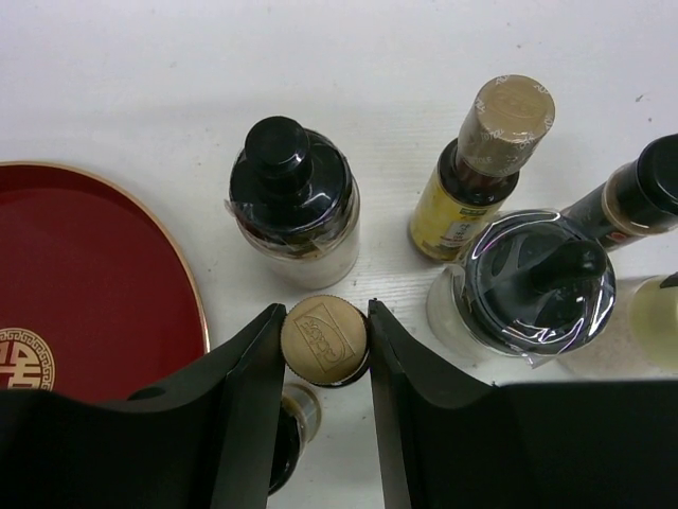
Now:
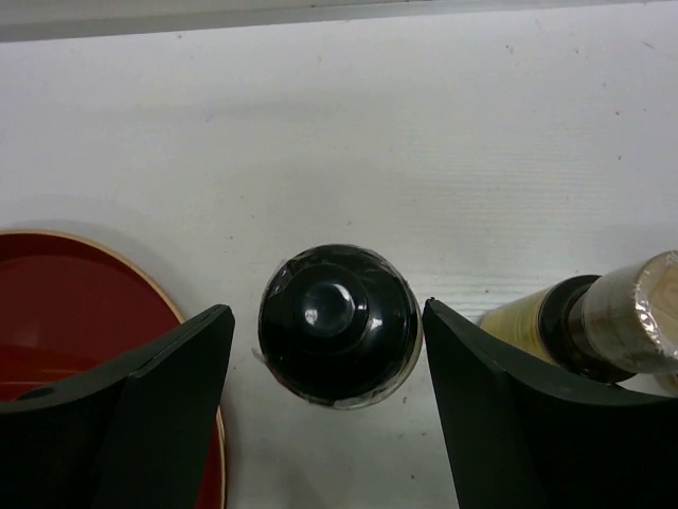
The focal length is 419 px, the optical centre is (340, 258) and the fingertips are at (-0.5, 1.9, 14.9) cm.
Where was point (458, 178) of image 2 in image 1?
[391, 104]
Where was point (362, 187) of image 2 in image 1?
[312, 115]
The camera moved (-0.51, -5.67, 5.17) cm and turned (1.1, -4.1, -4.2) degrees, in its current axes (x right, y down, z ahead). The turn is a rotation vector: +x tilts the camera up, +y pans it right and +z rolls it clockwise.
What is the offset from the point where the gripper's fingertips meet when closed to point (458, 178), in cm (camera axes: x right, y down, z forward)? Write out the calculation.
In image 1: (391, 104)
Lens distortion: small
Corrected for the turn = (391, 104) rotated by (-1.1, 4.1, 4.2) degrees = (432, 116)
Disparity in y = 116 − 178 = -62 px
Pixels from centre = 116 − 258 = -142 px
Depth = (focal length × move down − pixels from centre × move ahead) ÷ disparity = (419 × (-5.67) − (-142) × 5.17) ÷ (-62) = (-2375.73 − (-734.14)) ÷ (-62) = -1641.59 ÷ (-62) = 26.5 cm
Right of the camera = (x − centre x) × depth ÷ focal length = (458 − 340) × 26.5 ÷ 419 = 7.5 cm
Down from the camera = (y − centre y) × depth ÷ focal length = (178 − 258) × 26.5 ÷ 419 = -5.1 cm
From the fingertips = (right, down, depth) − fingertips = (7.5, -5.1, 26.5) − (-0.5, 1.9, 14.9) = (8.0, -7.0, 11.6) cm
Between the fingers? no
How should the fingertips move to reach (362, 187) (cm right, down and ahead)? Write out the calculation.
In image 1: (312, 115)
Lens distortion: small
Corrected for the turn = (312, 115) rotated by (-1.1, 4.1, 4.2) degrees = (352, 124)
Disparity in y = 124 − 187 = -63 px
Pixels from centre = 124 − 258 = -134 px
Depth = (focal length × move down − pixels from centre × move ahead) ÷ disparity = (419 × (-5.67) − (-134) × 5.17) ÷ (-63) = (-2375.73 − (-692.78)) ÷ (-63) = -1682.95 ÷ (-63) = 26.7 cm
Right of the camera = (x − centre x) × depth ÷ focal length = (362 − 340) × 26.7 ÷ 419 = 1.4 cm
Down from the camera = (y − centre y) × depth ÷ focal length = (187 − 258) × 26.7 ÷ 419 = -4.5 cm
From the fingertips = (right, down, depth) − fingertips = (1.4, -4.5, 26.7) − (-0.5, 1.9, 14.9) = (1.9, -6.4, 11.8) cm
Between the fingers? no
